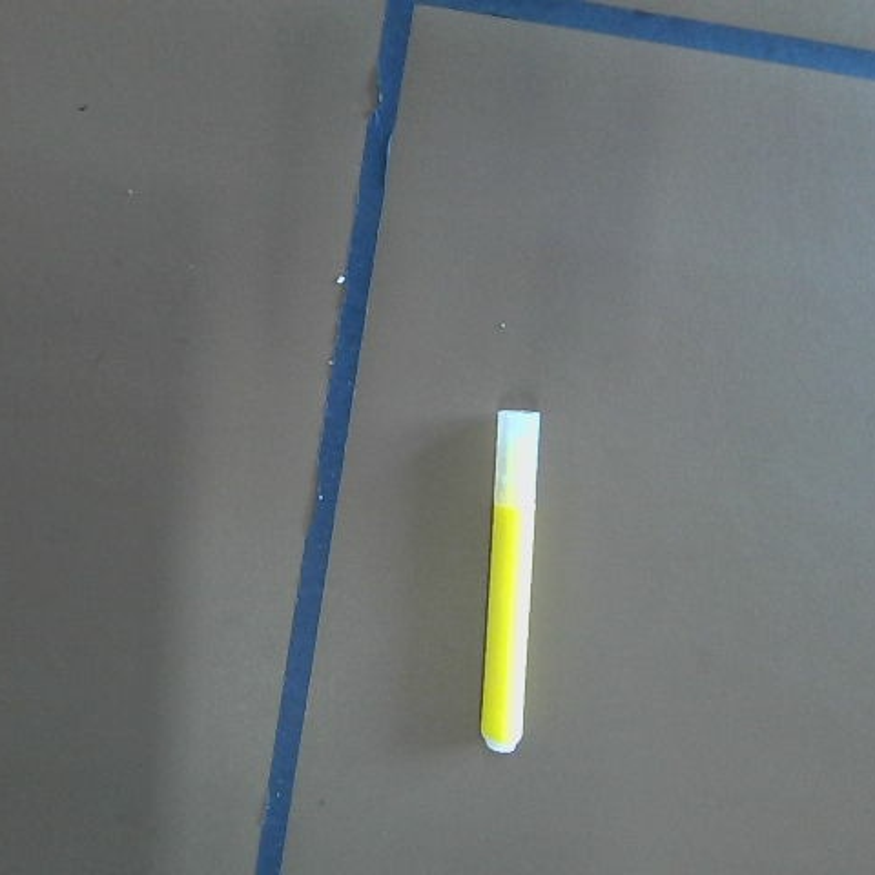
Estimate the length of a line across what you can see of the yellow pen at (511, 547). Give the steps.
True size ~ 13.2 cm
Edges: (500, 752), (519, 411)
Size in pixels = sqrt((519 - 500)**2 + (752 - 411)**2) = 342 px
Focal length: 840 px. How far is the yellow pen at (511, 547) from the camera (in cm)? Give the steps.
Distance from the camera = focal length * true size / size in pixels = 840 * 13.2 / 342 = 32.4 cm
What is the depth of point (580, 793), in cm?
33.6
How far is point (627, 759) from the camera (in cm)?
33.5
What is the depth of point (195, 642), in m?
0.328
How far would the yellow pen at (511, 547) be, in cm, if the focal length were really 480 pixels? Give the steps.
Distance from the camera = focal length * true size / size in pixels = 480 * 13.2 / 342 = 18.5 cm
